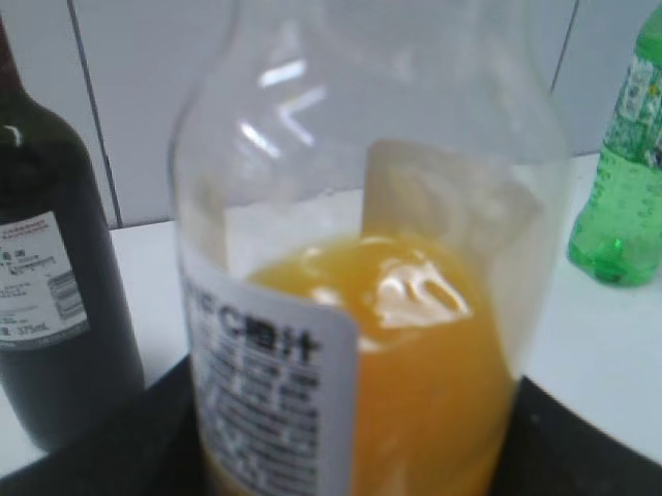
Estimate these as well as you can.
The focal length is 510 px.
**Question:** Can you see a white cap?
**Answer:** No

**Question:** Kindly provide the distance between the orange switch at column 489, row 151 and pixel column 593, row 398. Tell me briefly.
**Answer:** I don't see any orange switch in this image.

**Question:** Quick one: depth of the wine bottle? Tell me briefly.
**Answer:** Somewhere near 0.202m.

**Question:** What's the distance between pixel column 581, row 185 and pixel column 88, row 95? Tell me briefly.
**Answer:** Roughly 0.467m in a straight line.

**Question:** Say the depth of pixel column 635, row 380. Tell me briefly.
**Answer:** Depth: 0.329m.

